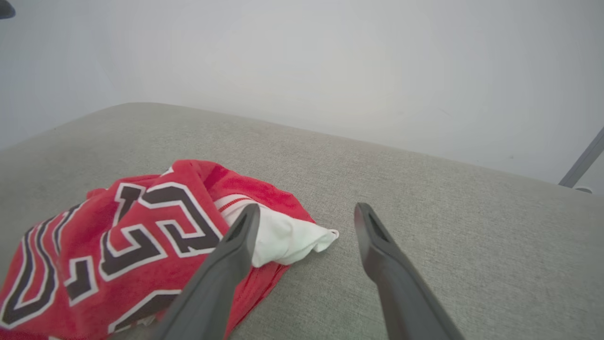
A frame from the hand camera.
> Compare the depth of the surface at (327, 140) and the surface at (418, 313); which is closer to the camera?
surface at (418, 313)
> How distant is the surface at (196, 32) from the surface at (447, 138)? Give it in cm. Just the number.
62.5
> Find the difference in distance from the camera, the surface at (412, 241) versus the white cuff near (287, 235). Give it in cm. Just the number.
7.0
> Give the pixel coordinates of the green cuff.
Not found
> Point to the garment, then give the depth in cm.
(117, 245), 11.6 cm
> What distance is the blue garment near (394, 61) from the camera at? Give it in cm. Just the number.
Not visible
